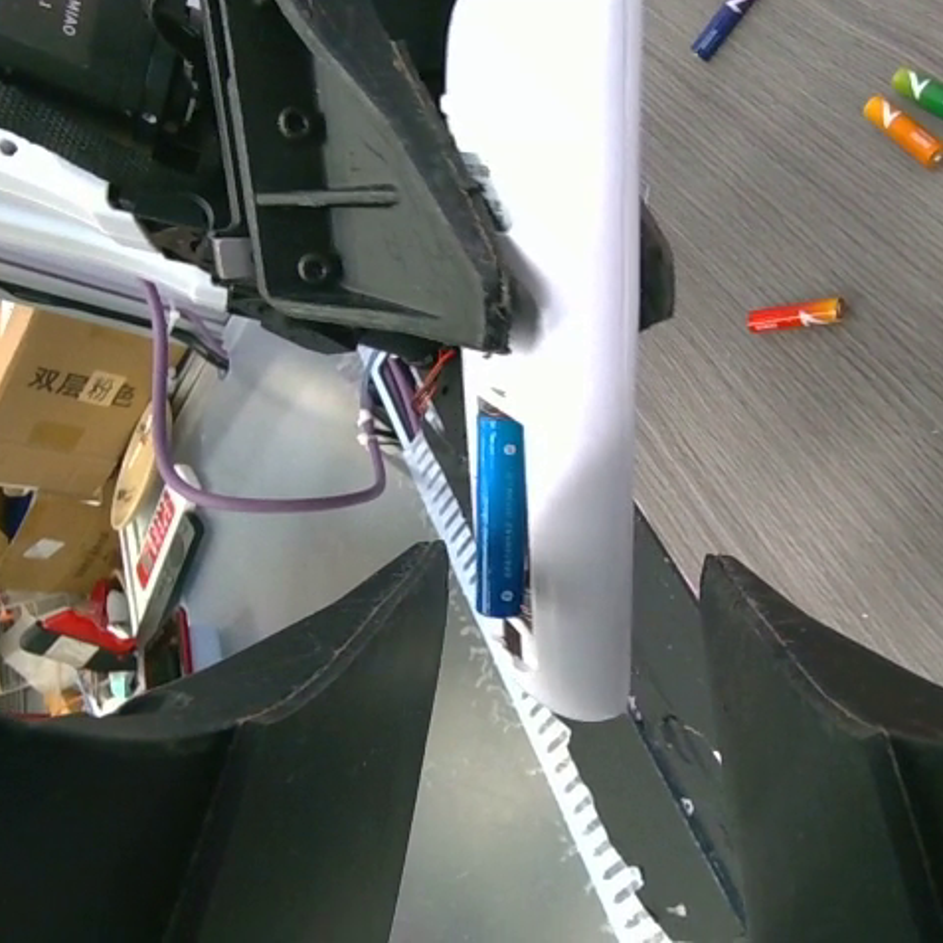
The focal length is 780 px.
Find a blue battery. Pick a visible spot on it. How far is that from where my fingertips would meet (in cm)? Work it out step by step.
Where the fingertips would meet: pixel (571, 561), depth ≈ 14.9 cm
Blue battery: pixel (501, 439), depth ≈ 14.6 cm
Ahead = object depth - fingertip depth = 14.6 - 14.9 = -0.3 cm
Right of the fingertips ≈ -1.3 cm
Down from the fingertips ≈ -2.3 cm
Distance = sqrt(ahead^2 + right^2 + down^2) = sqrt((-0.3)^2 + (-1.3)^2 + (-2.3)^2) = 2.7 cm
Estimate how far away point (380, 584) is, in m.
0.119
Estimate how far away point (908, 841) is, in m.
0.057
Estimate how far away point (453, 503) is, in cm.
47.6
